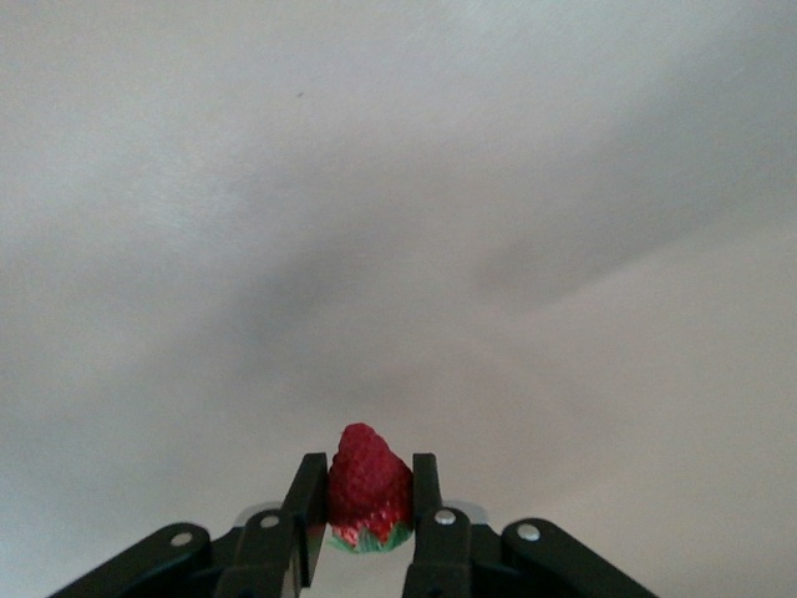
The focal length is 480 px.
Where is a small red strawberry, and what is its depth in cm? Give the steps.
Location: (369, 497)
Opposite edges: (369, 426), (369, 551)
Apparent span = 551 − 426 = 125 px
Actual span ≈ 3.7 cm
Depth = focal length × actual span / apparent span = 480 × 3.7 / 125 = 14.2 cm
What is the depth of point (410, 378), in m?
0.274
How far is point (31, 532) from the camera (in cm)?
35.0
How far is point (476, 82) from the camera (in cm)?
20.9
